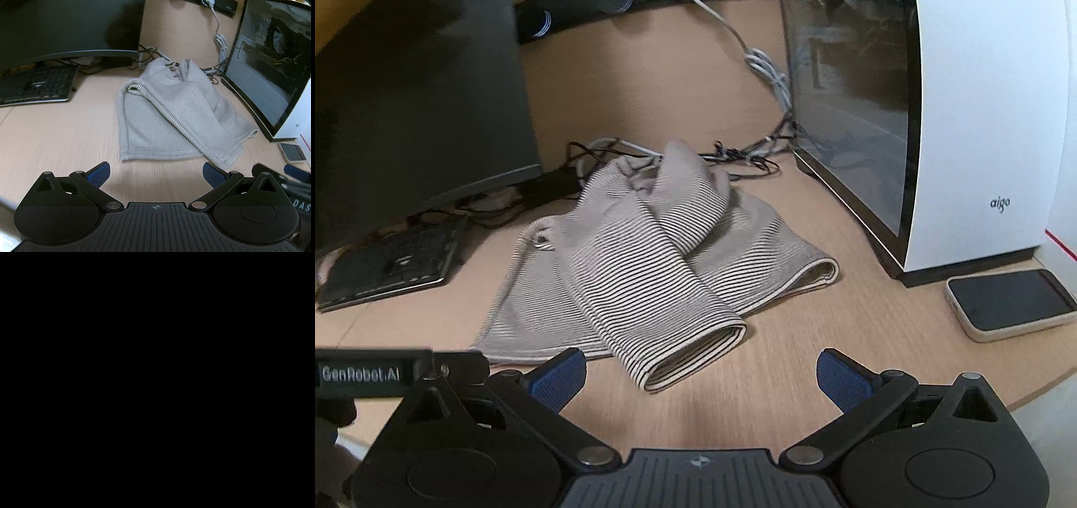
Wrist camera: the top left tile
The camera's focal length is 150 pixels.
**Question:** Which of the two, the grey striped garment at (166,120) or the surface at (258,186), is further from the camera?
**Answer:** The grey striped garment at (166,120)

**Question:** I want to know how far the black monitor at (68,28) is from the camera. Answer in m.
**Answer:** 0.253 m

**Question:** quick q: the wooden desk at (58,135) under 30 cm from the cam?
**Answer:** Yes

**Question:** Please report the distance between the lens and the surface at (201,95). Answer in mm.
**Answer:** 299 mm

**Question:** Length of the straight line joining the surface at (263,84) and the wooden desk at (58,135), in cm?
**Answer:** 54.0 cm

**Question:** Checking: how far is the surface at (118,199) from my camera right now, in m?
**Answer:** 0.172 m

